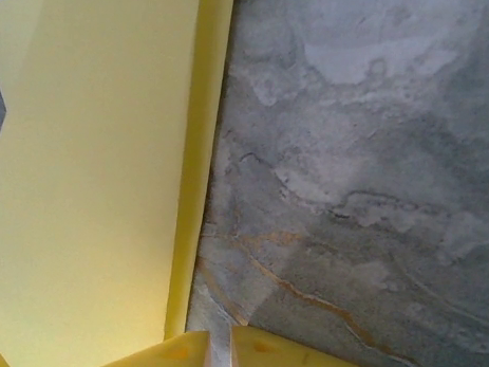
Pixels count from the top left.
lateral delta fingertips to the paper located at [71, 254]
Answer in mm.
left by 39 millimeters

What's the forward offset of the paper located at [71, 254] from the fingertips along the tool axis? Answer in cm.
2.0 centimeters

